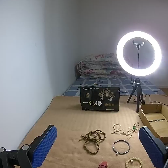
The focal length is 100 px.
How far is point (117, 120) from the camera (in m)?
0.506
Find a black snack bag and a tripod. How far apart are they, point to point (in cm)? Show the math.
Black snack bag: pixel (100, 98), depth ~ 58.3 cm
Tripod: pixel (137, 89), depth ~ 56.2 cm
Difference across the image ~ 23.4 cm
Depth difference = 58.3 - 56.2 = 2.1 cm
Distance = sqrt(difference across the image**2 + depth difference**2) = sqrt(23.4**2 + 2.1**2) = 23.5 cm
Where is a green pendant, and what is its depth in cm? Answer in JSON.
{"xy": [134, 128], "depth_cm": 44.4}
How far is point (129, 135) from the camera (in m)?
0.407
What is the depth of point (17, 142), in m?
0.324
